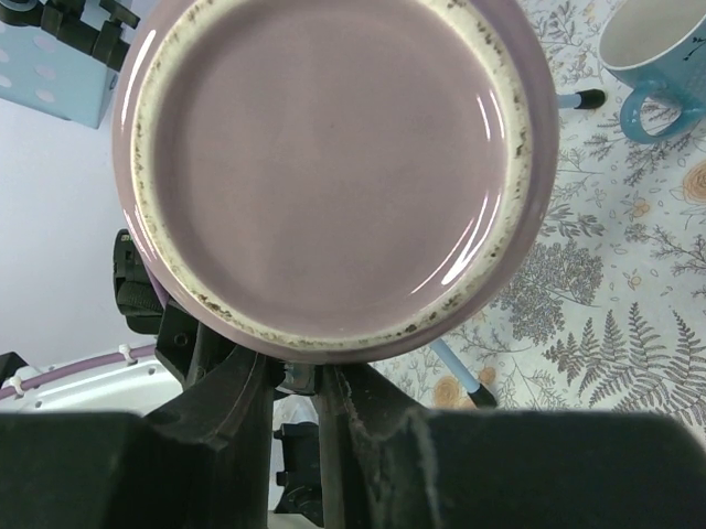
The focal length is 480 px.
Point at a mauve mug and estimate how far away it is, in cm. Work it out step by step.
Pixel: (334, 131)
Edges: (116, 181), (553, 181)
Apparent size = 553 - 116 = 437 px
Physical size ~ 8.1 cm
Depth = focal length * physical size / apparent size = 480 * 8.1 / 437 = 8.9 cm
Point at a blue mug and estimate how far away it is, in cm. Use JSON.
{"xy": [678, 44], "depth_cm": 31.5}
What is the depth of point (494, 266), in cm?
9.1
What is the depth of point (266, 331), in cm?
9.7
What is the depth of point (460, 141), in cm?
8.5
